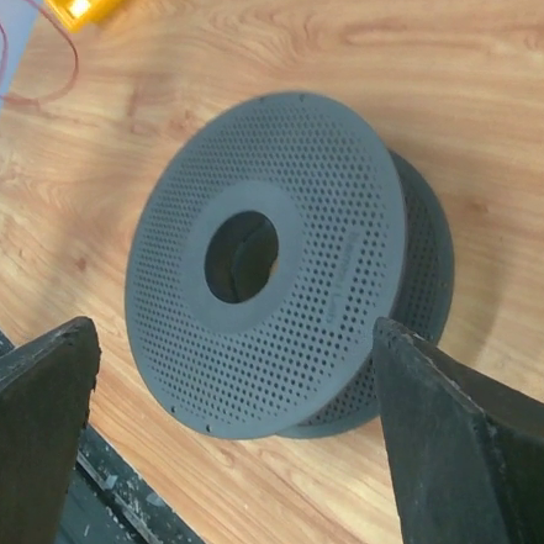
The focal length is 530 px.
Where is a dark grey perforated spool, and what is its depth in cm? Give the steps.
Pixel: (279, 186)
Edge pixels: (185, 423), (346, 109)
Apparent size = sqrt((346 - 185)^2 + (423 - 109)^2) = 353 px
Actual size: about 19.1 cm
Depth = focal length * actual size / apparent size = 530 * 19.1 / 353 = 28.7 cm
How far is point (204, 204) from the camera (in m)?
0.328
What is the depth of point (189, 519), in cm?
36.3
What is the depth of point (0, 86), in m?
0.754
